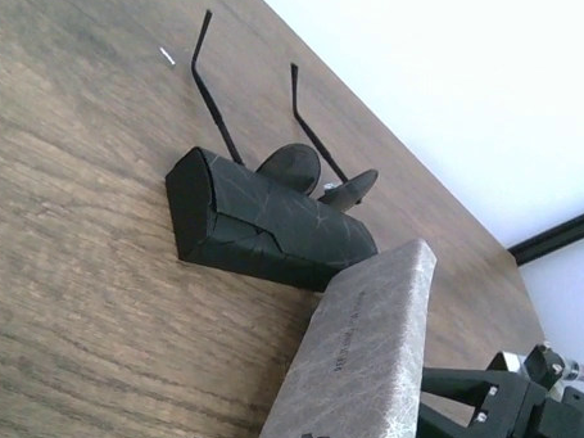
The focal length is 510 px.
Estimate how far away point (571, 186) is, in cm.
79.7
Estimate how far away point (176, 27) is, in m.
0.369
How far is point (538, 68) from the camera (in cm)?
63.4
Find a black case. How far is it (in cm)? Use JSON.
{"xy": [240, 222], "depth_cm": 26.0}
